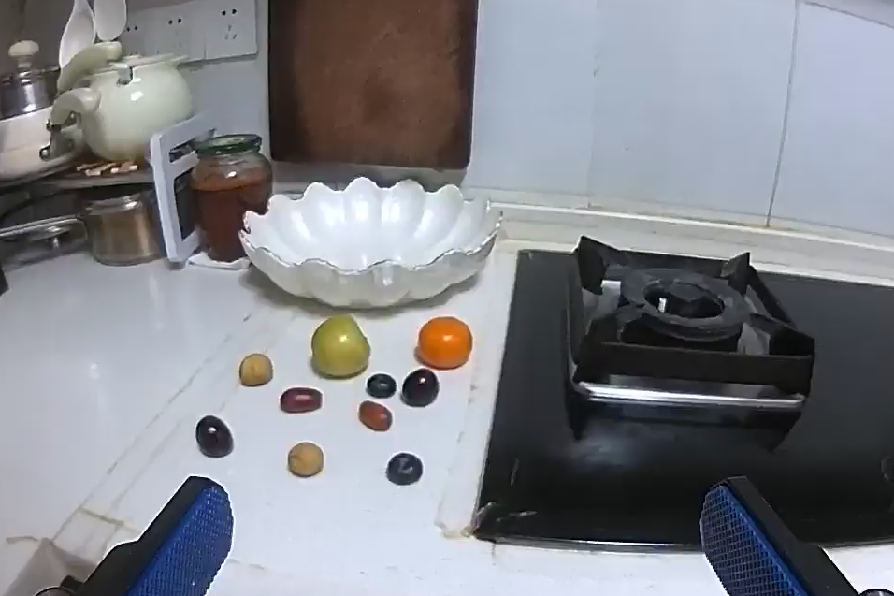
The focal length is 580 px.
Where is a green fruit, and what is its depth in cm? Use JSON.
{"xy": [341, 351], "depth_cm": 44.1}
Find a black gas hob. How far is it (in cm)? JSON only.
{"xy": [575, 469], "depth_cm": 36.4}
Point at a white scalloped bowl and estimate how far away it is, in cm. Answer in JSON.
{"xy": [362, 245], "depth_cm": 68.6}
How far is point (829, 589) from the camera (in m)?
0.07
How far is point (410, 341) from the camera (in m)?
0.52
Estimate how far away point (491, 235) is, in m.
0.56
